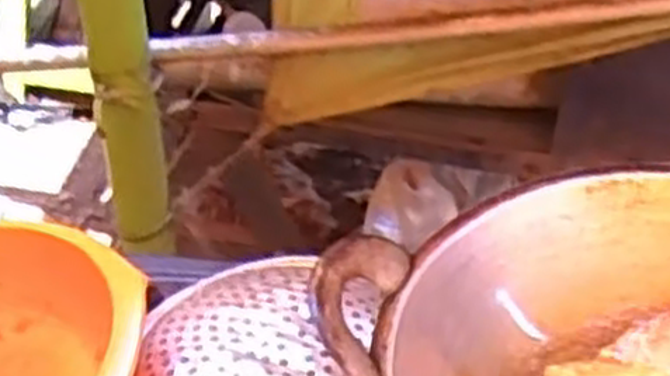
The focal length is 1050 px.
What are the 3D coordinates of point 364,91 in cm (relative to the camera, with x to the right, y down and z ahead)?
(2.9, -9.2, 102.4)

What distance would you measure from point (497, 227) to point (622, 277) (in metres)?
0.08

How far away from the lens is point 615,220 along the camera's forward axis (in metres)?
0.60

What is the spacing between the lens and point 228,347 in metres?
0.56

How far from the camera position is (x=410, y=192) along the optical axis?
125.0cm

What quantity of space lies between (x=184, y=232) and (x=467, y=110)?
0.36m

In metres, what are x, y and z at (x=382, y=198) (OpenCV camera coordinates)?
(0.058, 0.013, 1.266)

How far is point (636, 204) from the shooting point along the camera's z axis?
1.980 ft

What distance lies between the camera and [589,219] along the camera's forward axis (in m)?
0.60

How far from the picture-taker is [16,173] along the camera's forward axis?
5.488 ft

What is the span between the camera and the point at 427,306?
1.758ft

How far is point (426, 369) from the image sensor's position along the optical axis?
1.695ft

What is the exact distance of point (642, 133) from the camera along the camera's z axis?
3.791 feet

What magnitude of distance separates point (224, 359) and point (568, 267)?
0.20 meters

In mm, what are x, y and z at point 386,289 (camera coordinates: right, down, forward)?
(27, 52, 529)
